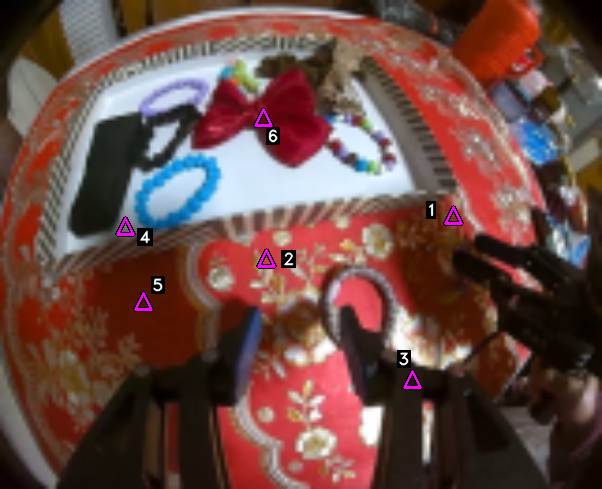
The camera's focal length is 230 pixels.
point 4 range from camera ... 13.2 cm
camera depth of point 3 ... 6.2 cm
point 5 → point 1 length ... 27.0 cm
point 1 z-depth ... 18.9 cm
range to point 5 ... 12.5 cm
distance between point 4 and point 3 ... 18.9 cm
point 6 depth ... 15.7 cm
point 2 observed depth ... 14.8 cm
